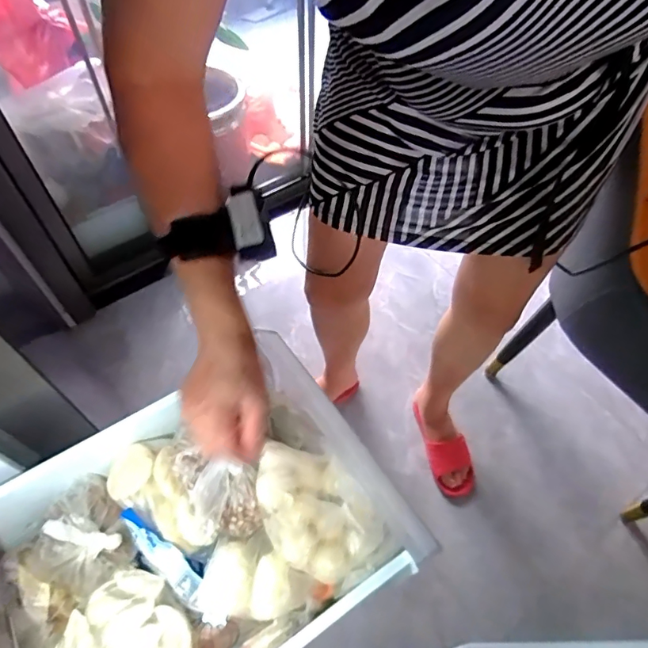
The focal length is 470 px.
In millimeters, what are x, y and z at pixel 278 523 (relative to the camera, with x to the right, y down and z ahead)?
(-46, 201, 469)

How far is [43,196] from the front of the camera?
1096 mm

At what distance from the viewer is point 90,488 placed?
52.4 centimetres

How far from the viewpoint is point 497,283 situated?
68.7 cm

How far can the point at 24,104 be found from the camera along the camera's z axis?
1.012 metres

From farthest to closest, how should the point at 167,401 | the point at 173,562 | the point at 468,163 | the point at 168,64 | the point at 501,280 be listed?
1. the point at 501,280
2. the point at 468,163
3. the point at 167,401
4. the point at 173,562
5. the point at 168,64

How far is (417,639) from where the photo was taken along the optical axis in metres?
0.916

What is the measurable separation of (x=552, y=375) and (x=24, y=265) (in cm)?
130.5

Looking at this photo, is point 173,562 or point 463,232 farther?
point 463,232

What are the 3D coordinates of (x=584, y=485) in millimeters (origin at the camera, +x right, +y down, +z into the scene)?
(590, 366, 1069)

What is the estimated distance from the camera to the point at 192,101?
15.34 inches

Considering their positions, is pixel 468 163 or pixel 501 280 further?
pixel 501 280

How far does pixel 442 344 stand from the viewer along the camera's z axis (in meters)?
0.855

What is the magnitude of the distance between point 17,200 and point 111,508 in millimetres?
819

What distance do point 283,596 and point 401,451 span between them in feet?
2.308

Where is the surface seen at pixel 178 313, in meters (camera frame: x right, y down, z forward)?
(-0.402, -0.029, 1.287)

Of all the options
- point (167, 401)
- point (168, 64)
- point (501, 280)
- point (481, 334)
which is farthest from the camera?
point (481, 334)

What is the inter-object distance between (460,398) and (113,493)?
891mm

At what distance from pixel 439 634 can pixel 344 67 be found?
0.994 m

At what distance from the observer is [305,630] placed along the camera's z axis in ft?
1.404

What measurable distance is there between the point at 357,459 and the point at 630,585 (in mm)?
786

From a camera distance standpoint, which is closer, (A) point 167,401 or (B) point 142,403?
(A) point 167,401

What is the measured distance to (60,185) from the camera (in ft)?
3.737
